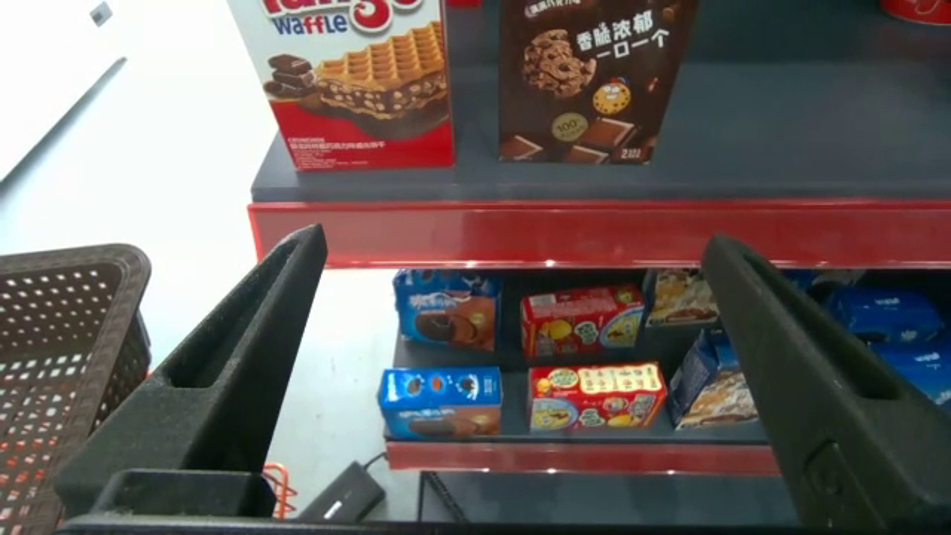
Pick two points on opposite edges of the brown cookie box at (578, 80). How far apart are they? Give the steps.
Physical size: about 9.1 cm
Edge pixels: (499, 80), (674, 82)
Size in the image = sqrt((674 - 499)^2 + (82 - 80)^2) = 175 px
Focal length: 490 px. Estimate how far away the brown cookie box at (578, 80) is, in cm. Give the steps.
Depth = focal length * physical size / size in the image = 490 * 9.1 / 175 = 25.5 cm
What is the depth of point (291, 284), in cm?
10.6
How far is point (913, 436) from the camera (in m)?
0.071
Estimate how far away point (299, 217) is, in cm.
29.8
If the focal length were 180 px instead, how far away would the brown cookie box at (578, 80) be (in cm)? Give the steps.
Depth = focal length * physical size / size in the image = 180 * 9.1 / 175 = 9.4 cm
